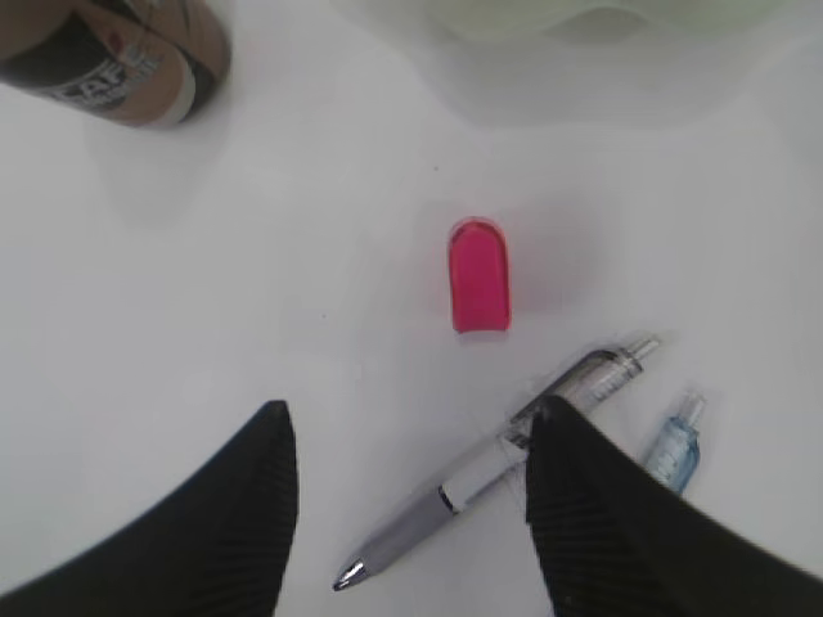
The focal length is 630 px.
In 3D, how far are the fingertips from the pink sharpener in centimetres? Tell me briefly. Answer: 9.0 cm away.
